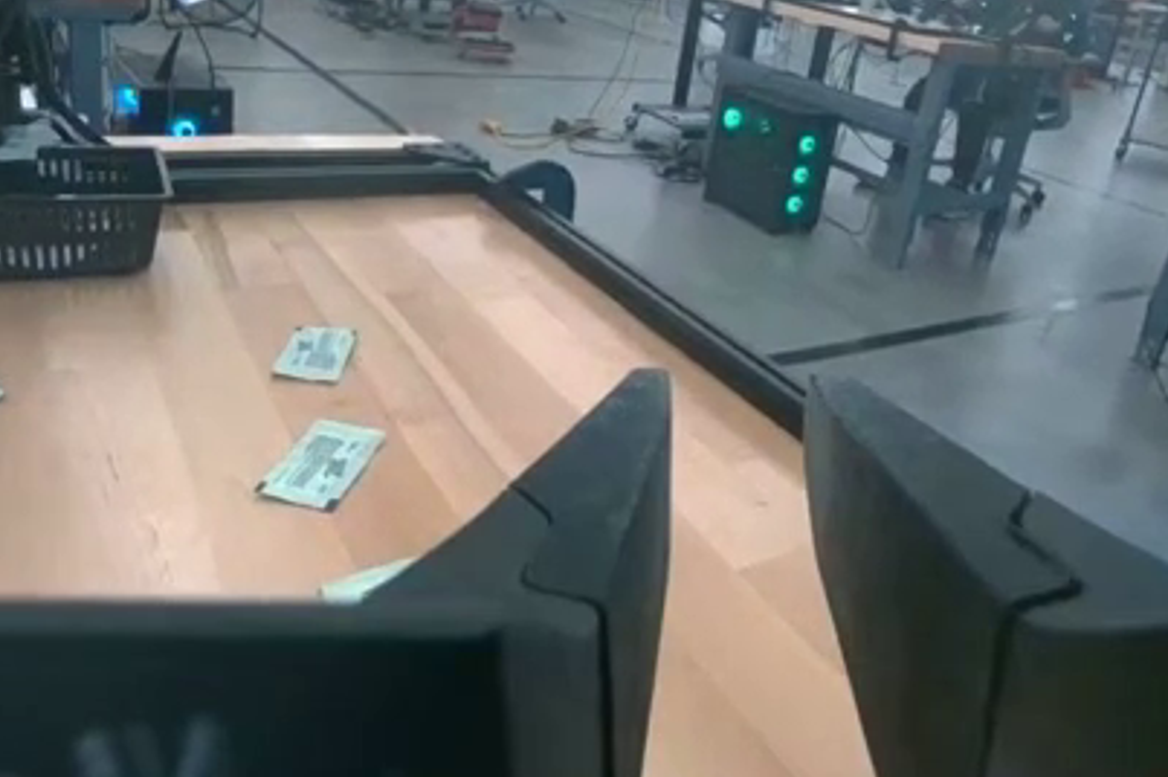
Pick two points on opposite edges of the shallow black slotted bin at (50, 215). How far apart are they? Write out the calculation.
Physical size: about 6.7 cm
Edges: (7, 163), (7, 279)
Apparent size = 279 - 163 = 116 px
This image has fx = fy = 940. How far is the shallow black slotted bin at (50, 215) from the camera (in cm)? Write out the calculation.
Distance = focal length * physical size / apparent size = 940 * 6.7 / 116 = 54.3 cm
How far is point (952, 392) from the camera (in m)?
2.503
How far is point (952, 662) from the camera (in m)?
0.067
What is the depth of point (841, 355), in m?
2.638
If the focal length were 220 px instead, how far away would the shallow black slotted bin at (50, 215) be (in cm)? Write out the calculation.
Distance = focal length * physical size / apparent size = 220 * 6.7 / 116 = 12.7 cm
